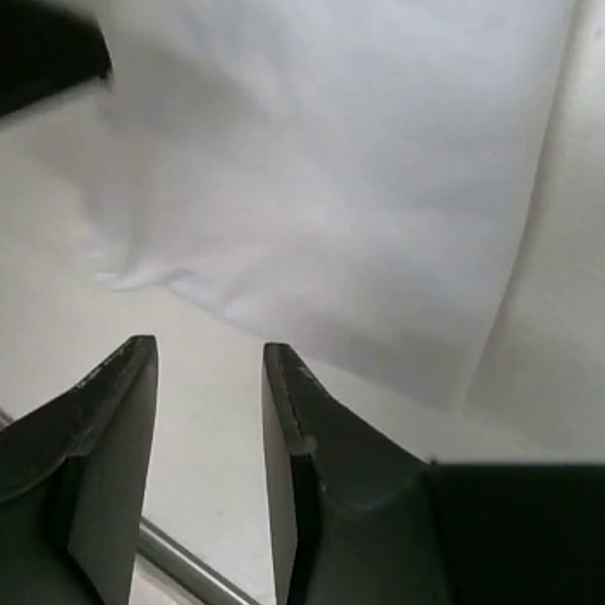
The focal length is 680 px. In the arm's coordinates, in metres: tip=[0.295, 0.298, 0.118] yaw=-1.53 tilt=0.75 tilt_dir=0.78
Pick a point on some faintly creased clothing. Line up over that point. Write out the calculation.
Faintly creased clothing: pixel (373, 86)
Spot straight below the gripper: (381, 244)
Gap right in the image ≈ -0.006 m
Gap up in the image ≈ 0.052 m
Image right, in the arm's axes = (cos(yaw), sin(yaw)) = (cos(-1.53), sin(-1.53)) = (0.041, -0.999)
Image up, in the arm's axes = (-sin(yaw), cos(yaw)) = (0.999, 0.041)
Move = gap right * image right + gap up * image up = -0.006 * (0.041, -0.999) + 0.052 * (0.999, 0.041) = (0.052, 0.008) m
Target = tip + move = (0.295, 0.298) + (0.052, 0.008) = (0.347, 0.306) m
Distance to move = sqrt(0.052^2 + 0.008^2) = 0.053 m
Lined up already (within 0.02 m)? 0.053 >= 0.02, so no
